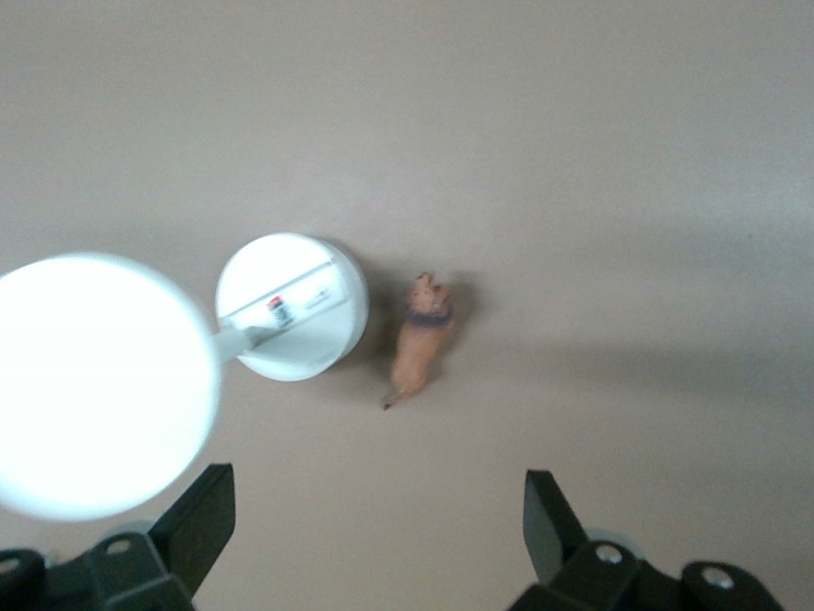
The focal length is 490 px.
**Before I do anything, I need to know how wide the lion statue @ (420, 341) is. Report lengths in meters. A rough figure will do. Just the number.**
0.03

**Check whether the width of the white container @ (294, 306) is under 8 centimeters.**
no

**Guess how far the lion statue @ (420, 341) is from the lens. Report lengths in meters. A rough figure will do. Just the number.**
0.34

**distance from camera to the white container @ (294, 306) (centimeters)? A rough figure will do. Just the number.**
40

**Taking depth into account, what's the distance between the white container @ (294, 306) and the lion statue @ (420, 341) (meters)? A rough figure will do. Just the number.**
0.12

